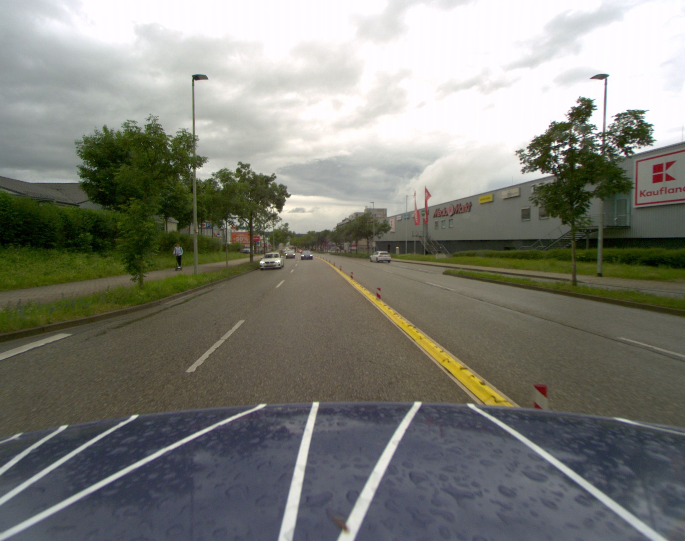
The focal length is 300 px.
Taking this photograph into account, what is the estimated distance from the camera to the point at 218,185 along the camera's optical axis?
18862 millimetres

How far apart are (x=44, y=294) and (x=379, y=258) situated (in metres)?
32.5

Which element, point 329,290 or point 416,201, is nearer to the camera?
point 329,290

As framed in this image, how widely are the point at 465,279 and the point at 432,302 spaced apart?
29.5ft

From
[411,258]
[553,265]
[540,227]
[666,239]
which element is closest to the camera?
[553,265]

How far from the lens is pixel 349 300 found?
380 inches

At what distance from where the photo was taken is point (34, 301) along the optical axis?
899 cm

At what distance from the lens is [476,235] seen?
4888 cm

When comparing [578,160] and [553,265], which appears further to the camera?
[553,265]

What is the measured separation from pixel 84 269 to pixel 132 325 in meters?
12.7

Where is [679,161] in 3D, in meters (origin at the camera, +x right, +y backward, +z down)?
(24.57, -24.02, -8.09)

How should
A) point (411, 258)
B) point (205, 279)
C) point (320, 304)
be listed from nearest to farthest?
point (320, 304) → point (205, 279) → point (411, 258)

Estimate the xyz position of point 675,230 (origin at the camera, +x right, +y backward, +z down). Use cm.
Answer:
(2482, -2491, -311)

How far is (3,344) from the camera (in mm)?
5036

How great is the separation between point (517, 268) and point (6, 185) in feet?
144

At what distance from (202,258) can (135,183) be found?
24.2 meters

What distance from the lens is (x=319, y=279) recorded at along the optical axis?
53.8 ft

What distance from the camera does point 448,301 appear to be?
967 centimetres

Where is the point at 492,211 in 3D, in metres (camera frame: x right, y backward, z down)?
(21.10, -44.80, -8.47)

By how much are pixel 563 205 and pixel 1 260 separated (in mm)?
23727

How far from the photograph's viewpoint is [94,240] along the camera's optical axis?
19.1m

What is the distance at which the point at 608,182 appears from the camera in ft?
36.0

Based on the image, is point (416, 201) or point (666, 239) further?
point (416, 201)
